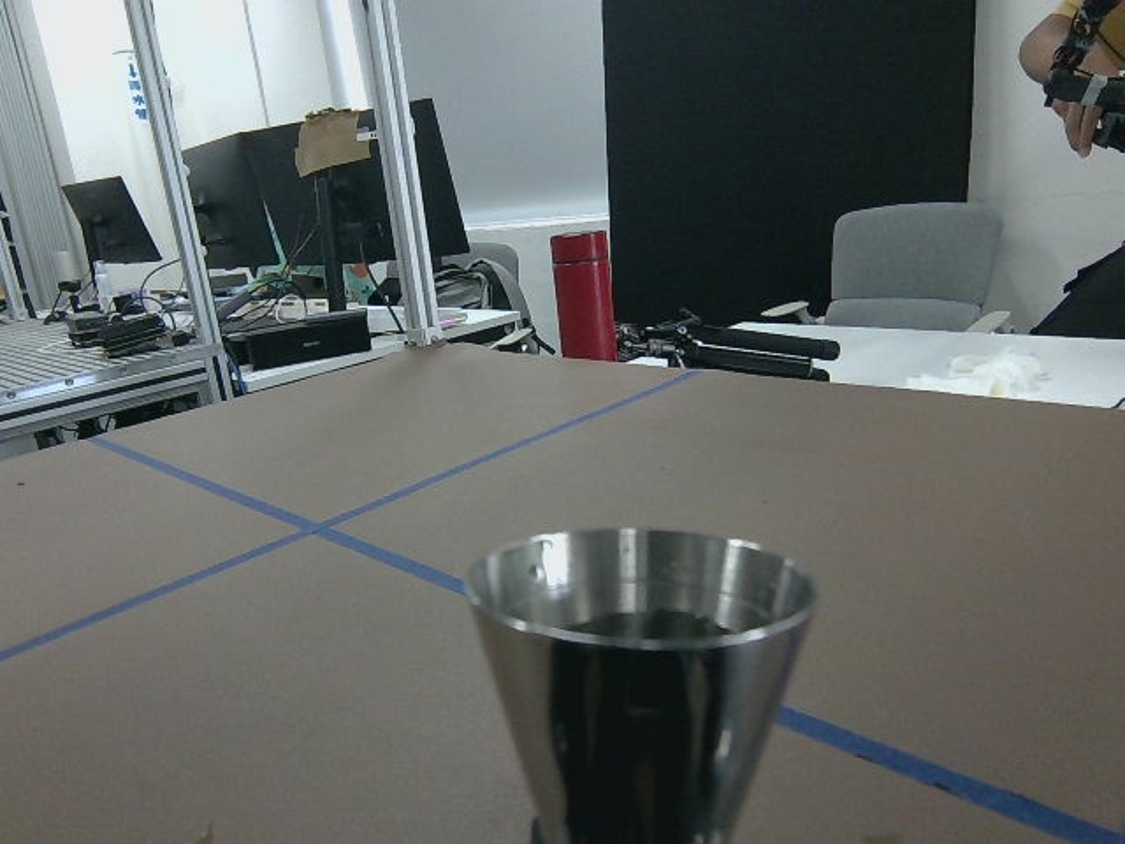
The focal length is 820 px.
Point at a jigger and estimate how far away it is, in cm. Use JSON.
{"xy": [642, 646], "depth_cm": 16.5}
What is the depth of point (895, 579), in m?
0.356
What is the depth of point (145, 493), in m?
0.573
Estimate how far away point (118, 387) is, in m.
1.315
